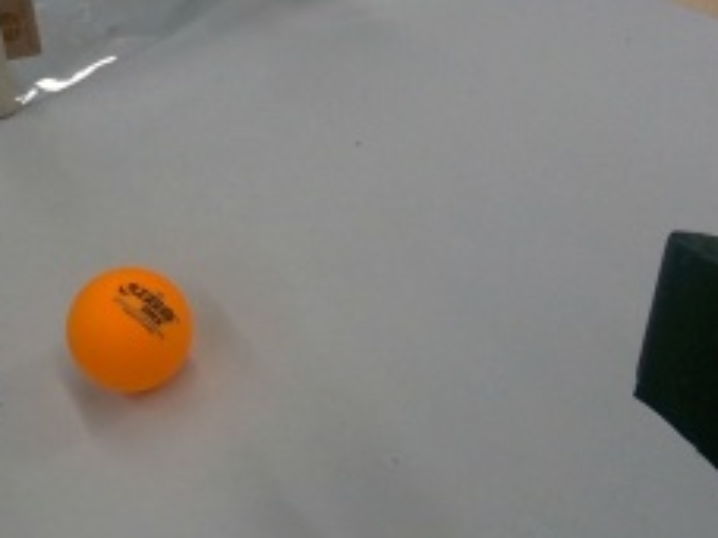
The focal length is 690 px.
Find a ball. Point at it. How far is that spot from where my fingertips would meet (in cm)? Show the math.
Where the fingertips would meet: pixel (320, 313), depth ≈ 11.2 cm
Ball: pixel (130, 328), depth ≈ 20.4 cm
Ahead = object depth - fingertip depth = 20.4 - 11.2 = 9.2 cm
Right of the fingertips ≈ -4.9 cm
Down from the fingertips ≈ 1.0 cm
Straight-line distance = sqrt(ahead^2 + right^2 + down^2) = sqrt(9.2^2 + (-4.9)^2 + 1.0^2) = 10.5 cm
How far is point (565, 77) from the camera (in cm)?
33.6
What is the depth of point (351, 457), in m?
0.208
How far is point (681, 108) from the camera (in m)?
0.312
